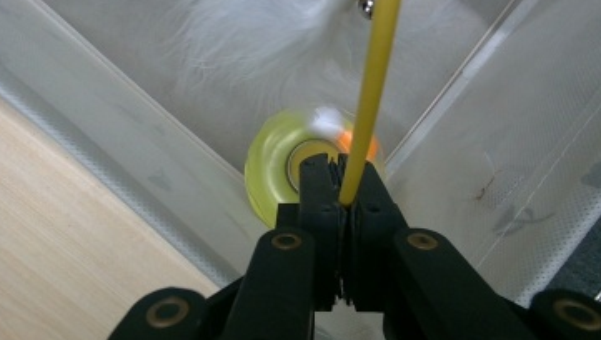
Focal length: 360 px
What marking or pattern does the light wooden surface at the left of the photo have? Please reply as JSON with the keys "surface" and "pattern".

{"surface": "light wooden surface", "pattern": "wood grain"}

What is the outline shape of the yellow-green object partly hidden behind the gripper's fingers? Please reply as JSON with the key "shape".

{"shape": "round"}

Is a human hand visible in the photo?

No, none is visible.

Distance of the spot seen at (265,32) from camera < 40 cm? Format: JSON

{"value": true}

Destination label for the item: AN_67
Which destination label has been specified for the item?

AN_67

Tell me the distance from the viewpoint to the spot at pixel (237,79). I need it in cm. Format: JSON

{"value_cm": 29.0}

